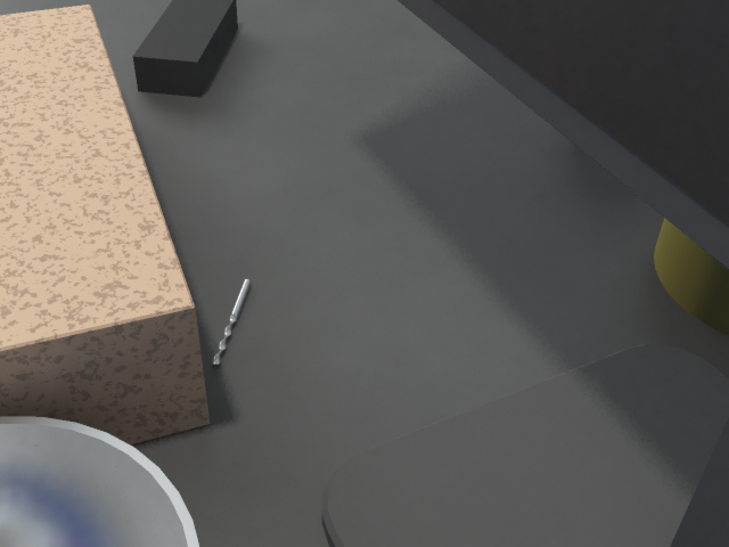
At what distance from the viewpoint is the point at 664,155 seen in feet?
0.712

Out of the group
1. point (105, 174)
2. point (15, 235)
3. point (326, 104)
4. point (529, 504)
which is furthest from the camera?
point (326, 104)

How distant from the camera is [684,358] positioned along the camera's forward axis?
0.353 meters

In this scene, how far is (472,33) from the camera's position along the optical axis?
28.0cm

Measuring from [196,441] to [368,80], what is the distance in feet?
0.931

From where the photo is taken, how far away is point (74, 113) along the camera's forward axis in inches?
15.08

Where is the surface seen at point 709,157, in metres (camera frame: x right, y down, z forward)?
(0.079, -0.027, 0.204)

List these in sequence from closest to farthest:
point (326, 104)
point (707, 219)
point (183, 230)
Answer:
point (707, 219) → point (183, 230) → point (326, 104)

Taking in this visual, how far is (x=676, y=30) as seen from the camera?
7.98 inches

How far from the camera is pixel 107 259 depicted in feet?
1.018

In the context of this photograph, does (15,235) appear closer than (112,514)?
No

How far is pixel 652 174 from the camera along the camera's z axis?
0.734 ft

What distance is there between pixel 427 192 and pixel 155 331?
0.197 metres

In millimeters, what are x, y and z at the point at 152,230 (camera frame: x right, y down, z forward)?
(-77, -15, 323)

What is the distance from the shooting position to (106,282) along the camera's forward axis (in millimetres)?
301

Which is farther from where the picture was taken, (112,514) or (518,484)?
(518,484)

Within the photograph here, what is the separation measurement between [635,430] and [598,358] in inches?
1.85

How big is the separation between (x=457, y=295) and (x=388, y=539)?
0.440ft

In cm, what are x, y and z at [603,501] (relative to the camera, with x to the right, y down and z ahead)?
(8.0, 7.7, 30.0)

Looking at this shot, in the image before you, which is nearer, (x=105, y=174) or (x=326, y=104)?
(x=105, y=174)

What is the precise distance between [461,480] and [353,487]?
37mm

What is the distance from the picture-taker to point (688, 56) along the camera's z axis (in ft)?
0.661

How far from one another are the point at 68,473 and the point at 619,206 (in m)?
0.292
